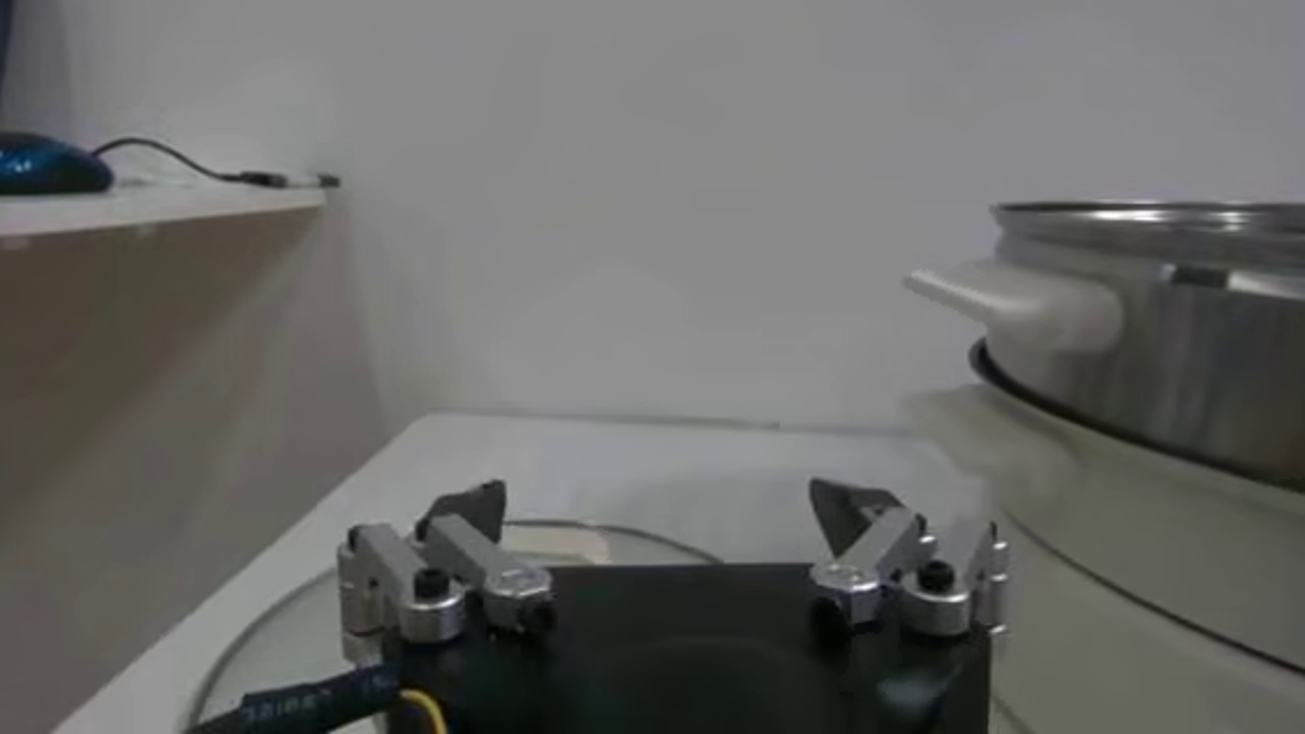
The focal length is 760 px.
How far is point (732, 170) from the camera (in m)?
0.655
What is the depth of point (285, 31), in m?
0.676
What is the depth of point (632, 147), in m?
0.661
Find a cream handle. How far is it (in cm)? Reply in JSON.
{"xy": [1058, 311], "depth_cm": 25.6}
